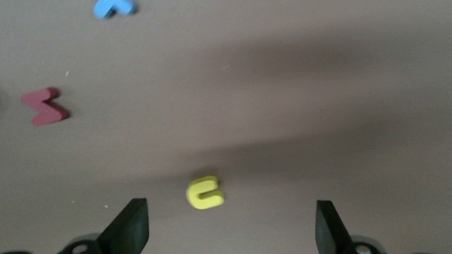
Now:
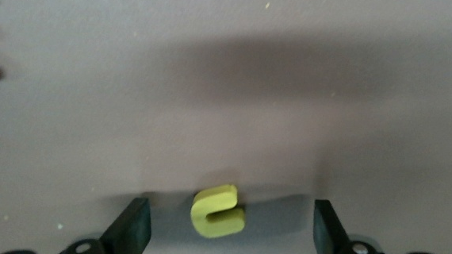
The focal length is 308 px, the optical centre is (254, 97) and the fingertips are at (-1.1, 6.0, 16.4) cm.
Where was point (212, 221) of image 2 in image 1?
[202, 198]
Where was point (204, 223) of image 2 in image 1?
[195, 199]
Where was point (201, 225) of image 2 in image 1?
[194, 200]
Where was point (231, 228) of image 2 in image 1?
[216, 202]
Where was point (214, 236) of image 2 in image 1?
[203, 208]
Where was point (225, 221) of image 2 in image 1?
[211, 197]
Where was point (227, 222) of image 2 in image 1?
[213, 198]
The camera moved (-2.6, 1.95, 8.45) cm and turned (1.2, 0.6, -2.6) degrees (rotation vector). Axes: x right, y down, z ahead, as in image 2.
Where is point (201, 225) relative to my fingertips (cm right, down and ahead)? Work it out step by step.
In image 1: (194, 200)
Lens distortion: small
With the camera's turn undone = (194, 200) rotated by (-1.2, -0.6, 2.6) degrees = (185, 205)
Parallax in y = 205 − 225 = -20 px
Pixels from centre = 205 − 97 = 108 px
Depth = (focal length × move down − pixels from centre × move ahead) / parallax = (308 × 1.95 − 108 × 8.45) / (-20) = (600.6 − 912.6) / (-20) = -312 / (-20) = 15.6 cm
Right of the camera ≈ -2.8 cm
Down from the camera ≈ 6.6 cm
From the fingertips = (right, down, depth) − fingertips = (-2.8, 6.6, 15.6) − (-1.1, 6.0, 16.4) = (-1.7, 0.6, -0.8) cm
Is that point where the fingertips would close? yes
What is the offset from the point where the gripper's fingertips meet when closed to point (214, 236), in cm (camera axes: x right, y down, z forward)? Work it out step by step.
In image 1: (203, 208)
Lens distortion: small
With the camera's turn undone = (203, 208) rotated by (-1.2, -0.6, 2.6) degrees = (194, 213)
Parallax in y = 213 − 236 = -23 px
Pixels from centre = 213 − 97 = 116 px
Depth = (focal length × move down − pixels from centre × move ahead) / parallax = (308 × 1.95 − 116 × 8.45) / (-23) = (600.6 − 980.2) / (-23) = -379.6 / (-23) = 16.5 cm
Right of the camera = (x − centre x) × depth / focal length = (214 − 254) × 16.5 / 308 = -2.1 cm
Down from the camera = (y − centre y) × depth / focal length = (236 − 97) × 16.5 / 308 = 7.4 cm
From the fingertips = (right, down, depth) − fingertips = (-2.1, 7.4, 16.5) − (-1.1, 6.0, 16.4) = (-1.0, 1.4, 0.1) cm
Is that point where the fingertips would close? maybe
